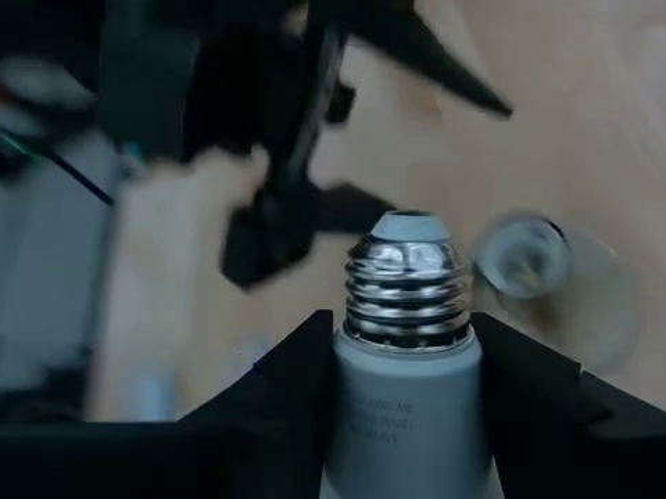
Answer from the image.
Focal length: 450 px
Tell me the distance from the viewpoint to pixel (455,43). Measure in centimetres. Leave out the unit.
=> 38.1
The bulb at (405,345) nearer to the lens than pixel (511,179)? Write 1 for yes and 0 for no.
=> 1
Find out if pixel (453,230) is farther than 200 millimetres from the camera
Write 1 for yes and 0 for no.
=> 1
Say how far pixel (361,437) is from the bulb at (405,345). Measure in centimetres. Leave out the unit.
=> 1.9
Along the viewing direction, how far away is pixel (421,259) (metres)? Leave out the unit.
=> 0.080
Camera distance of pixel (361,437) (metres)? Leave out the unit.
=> 0.081
